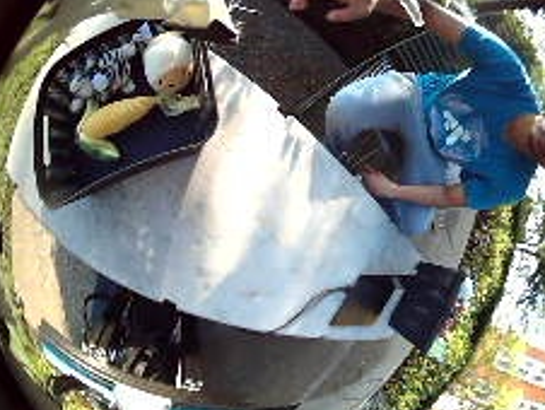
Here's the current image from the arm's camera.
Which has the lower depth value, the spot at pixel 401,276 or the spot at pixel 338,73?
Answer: the spot at pixel 401,276
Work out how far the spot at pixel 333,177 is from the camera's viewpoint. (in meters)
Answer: 0.536 meters
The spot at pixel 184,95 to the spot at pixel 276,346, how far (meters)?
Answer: 1.692 meters
